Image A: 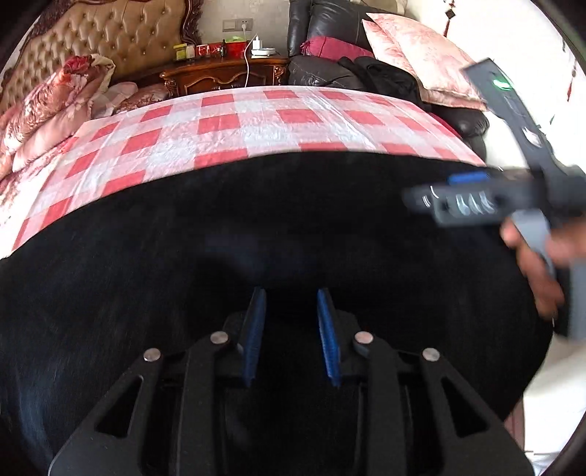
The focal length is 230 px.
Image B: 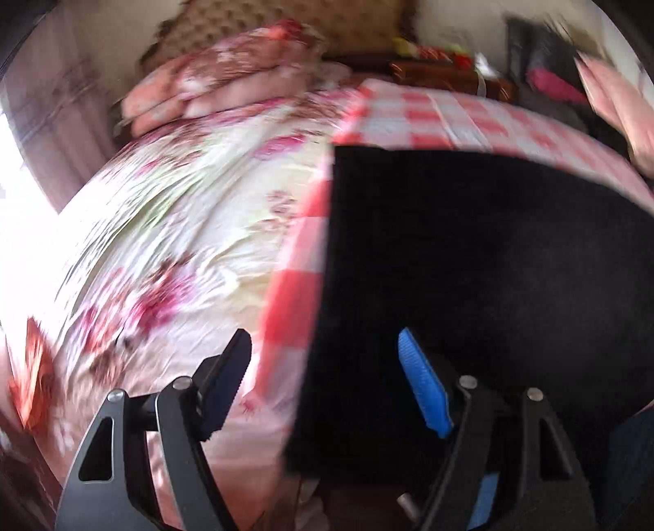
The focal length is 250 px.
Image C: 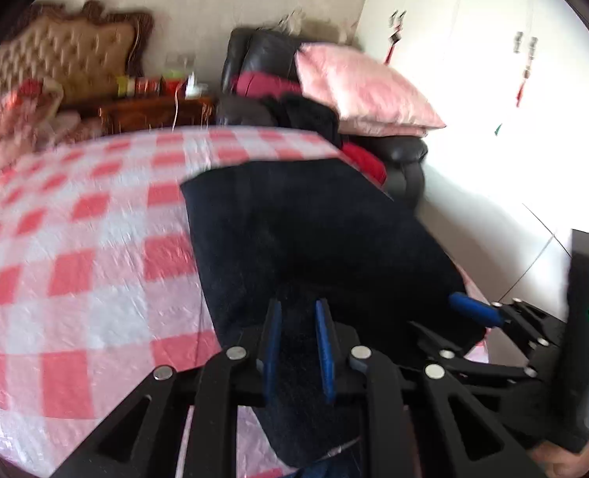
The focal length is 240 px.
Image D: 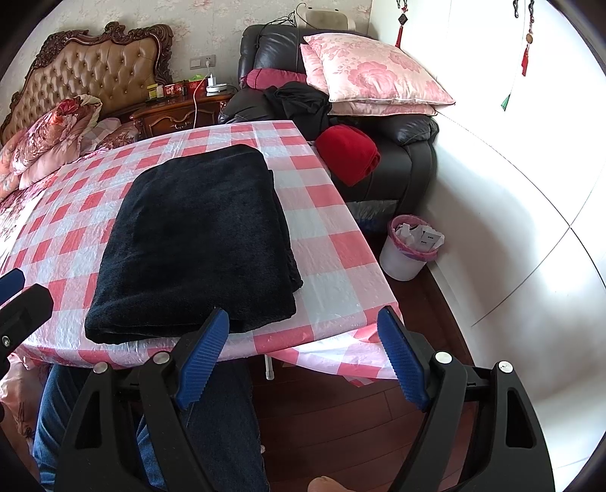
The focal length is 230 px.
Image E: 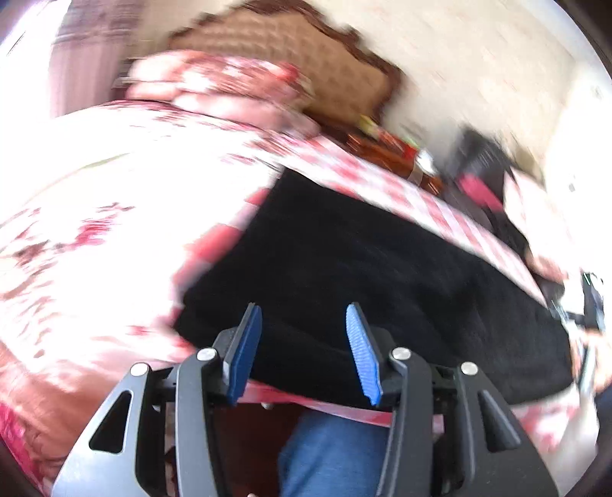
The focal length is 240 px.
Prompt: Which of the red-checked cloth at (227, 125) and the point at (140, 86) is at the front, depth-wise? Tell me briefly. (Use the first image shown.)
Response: Closer: the red-checked cloth at (227, 125)

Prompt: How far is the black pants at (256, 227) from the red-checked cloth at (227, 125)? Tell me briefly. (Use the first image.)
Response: Somewhere around 19.4 centimetres.

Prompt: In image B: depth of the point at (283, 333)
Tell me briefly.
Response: Around 15.4 centimetres.

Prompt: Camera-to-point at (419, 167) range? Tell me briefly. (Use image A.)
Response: Approximately 21.1 centimetres.

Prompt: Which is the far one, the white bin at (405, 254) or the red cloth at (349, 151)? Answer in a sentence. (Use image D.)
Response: The farther one is the white bin.

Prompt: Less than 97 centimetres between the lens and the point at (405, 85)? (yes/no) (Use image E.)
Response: No.

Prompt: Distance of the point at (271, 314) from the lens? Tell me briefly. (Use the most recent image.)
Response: Approximately 16.5 centimetres.

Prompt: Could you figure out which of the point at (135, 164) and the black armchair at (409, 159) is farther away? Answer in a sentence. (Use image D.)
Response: That's the black armchair at (409, 159).

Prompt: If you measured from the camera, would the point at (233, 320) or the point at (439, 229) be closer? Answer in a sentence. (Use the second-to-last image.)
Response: The point at (233, 320) is the nearer one.

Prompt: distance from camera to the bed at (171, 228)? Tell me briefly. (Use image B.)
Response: Close to 47.2 centimetres.

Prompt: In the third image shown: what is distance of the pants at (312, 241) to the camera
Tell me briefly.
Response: Roughly 17.7 centimetres from the viewpoint.

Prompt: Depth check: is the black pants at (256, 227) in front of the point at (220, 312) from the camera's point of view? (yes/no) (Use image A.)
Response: No.

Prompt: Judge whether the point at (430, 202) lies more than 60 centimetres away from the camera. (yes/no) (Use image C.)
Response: Yes.

